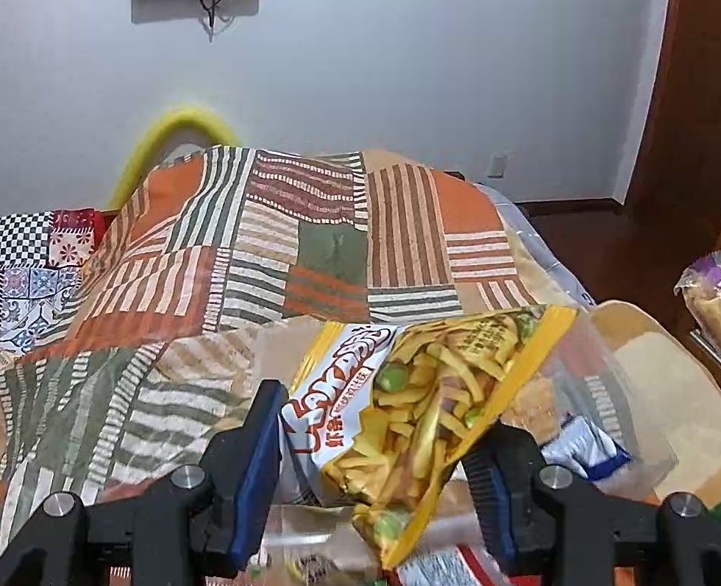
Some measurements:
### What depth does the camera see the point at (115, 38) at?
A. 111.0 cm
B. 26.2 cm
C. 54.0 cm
A

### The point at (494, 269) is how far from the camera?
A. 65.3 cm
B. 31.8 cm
A

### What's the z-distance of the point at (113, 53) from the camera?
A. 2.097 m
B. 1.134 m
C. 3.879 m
B

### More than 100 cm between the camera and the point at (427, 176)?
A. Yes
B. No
B

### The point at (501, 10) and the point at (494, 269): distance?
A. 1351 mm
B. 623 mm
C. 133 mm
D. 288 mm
A

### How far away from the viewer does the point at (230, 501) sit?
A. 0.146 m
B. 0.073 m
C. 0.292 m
B

